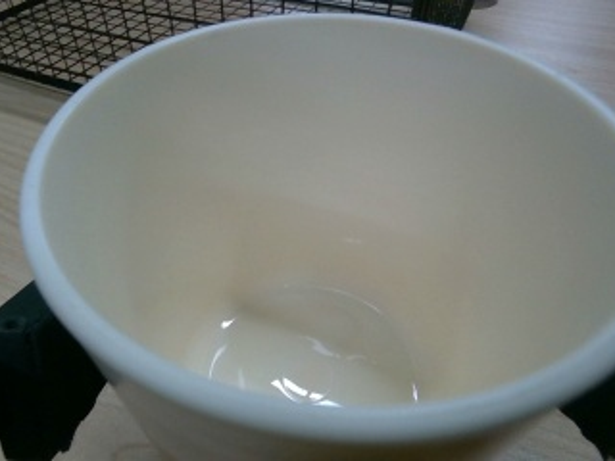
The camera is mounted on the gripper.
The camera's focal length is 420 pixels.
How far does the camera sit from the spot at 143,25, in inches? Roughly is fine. 12 in
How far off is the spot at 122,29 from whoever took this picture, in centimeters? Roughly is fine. 30 cm
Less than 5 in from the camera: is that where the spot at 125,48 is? no
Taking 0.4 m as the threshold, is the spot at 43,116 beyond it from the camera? no
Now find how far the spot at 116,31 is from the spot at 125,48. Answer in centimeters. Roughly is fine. 3 cm
